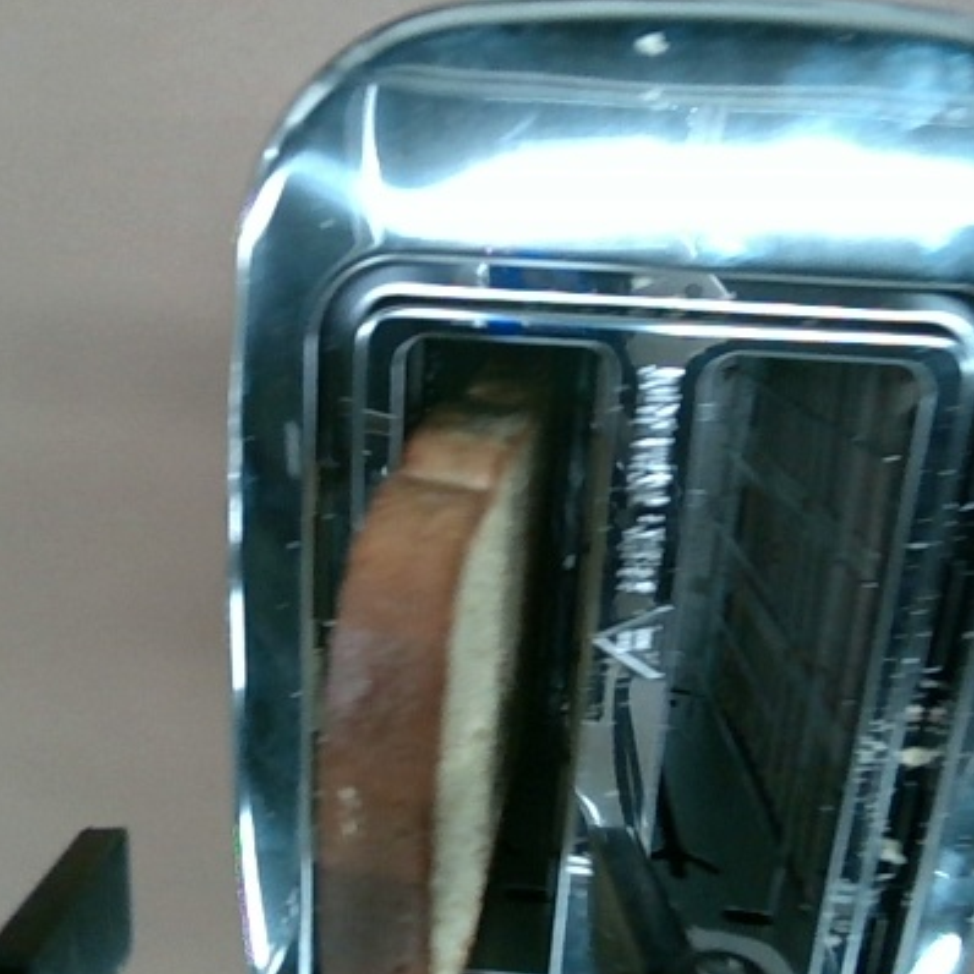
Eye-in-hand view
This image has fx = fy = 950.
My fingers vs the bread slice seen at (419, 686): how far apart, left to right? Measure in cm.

right by 1.0 centimeters

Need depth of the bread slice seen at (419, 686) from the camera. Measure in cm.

~13.6 centimeters

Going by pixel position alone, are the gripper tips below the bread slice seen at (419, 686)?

yes

